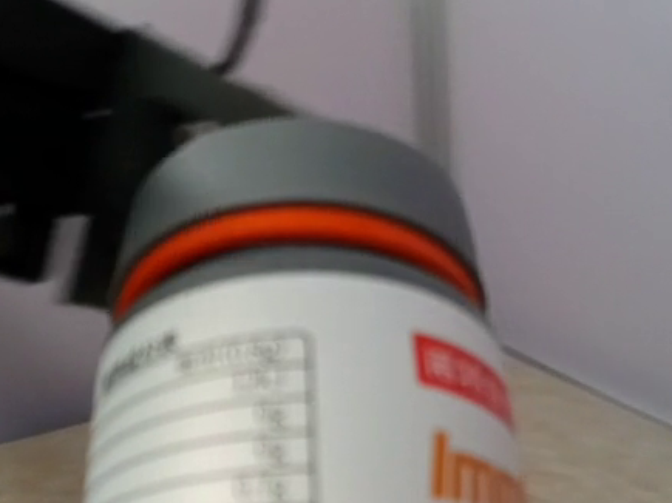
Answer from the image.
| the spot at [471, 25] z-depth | 88.5 cm |
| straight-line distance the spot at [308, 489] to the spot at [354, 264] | 2.5 cm |
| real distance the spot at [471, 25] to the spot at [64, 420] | 62.4 cm |
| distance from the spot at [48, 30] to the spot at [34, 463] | 59.7 cm |
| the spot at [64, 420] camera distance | 76.8 cm |
